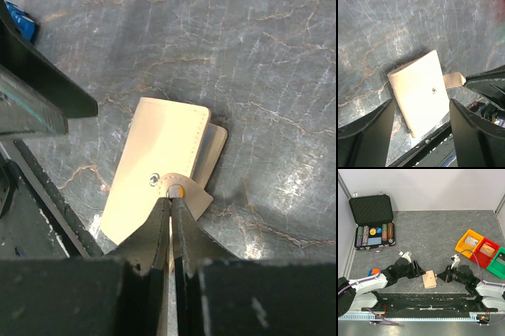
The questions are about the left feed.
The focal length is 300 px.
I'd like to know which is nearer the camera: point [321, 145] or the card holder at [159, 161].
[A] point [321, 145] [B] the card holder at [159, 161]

A

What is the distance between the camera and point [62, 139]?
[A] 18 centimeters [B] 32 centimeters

B

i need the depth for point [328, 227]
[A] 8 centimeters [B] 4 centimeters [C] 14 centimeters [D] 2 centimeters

C

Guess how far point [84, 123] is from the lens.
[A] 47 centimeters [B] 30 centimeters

B

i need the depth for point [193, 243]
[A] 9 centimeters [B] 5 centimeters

A

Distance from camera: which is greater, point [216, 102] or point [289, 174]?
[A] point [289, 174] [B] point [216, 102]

B

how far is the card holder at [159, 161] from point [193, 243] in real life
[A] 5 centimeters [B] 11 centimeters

B

